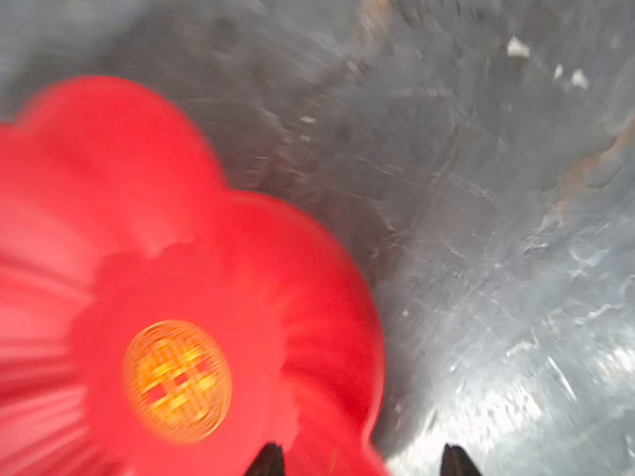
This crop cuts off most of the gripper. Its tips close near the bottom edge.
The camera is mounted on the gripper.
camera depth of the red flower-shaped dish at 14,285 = 19cm
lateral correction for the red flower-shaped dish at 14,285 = 17cm left
